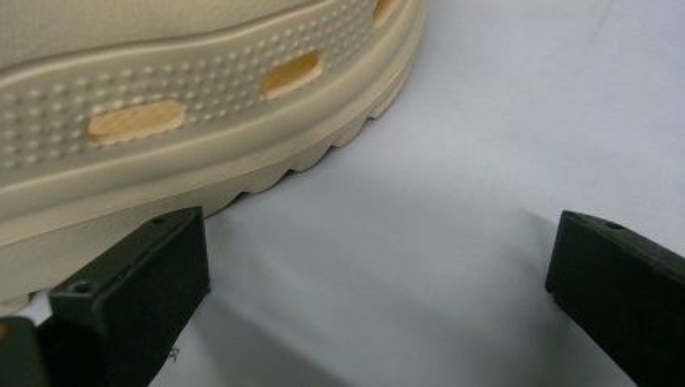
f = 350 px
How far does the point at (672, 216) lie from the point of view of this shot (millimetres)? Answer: ~109 mm
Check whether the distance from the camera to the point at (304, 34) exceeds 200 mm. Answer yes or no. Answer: no
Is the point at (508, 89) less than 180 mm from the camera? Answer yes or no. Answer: yes
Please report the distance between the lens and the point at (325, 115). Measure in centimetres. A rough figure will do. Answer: ~10 cm
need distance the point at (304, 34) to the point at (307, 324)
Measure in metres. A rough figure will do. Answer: ~0.08 m
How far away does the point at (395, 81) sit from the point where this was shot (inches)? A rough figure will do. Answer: ~5 in
